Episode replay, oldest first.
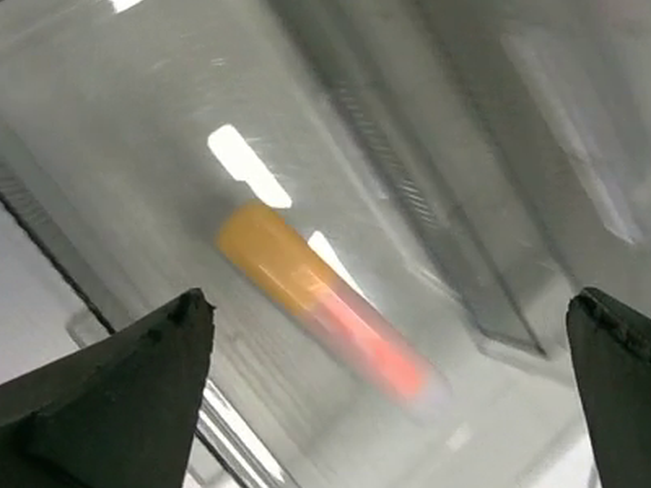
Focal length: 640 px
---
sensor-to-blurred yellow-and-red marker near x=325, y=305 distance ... 25 cm
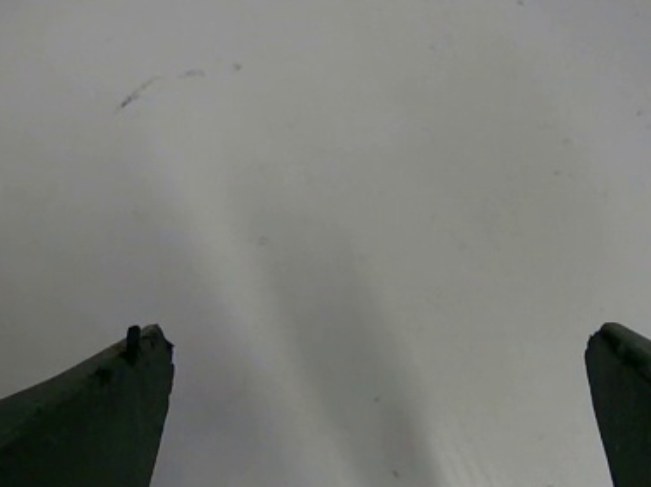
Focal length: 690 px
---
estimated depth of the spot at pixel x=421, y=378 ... 29 cm
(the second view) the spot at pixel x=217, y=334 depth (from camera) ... 30 cm
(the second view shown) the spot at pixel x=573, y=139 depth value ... 33 cm
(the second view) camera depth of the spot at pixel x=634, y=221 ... 32 cm
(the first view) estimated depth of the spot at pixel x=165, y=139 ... 29 cm
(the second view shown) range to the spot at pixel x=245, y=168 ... 32 cm
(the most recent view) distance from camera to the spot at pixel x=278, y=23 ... 35 cm
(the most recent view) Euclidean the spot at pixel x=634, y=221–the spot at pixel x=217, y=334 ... 20 cm
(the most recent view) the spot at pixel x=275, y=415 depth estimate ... 28 cm
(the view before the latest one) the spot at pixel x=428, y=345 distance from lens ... 34 cm
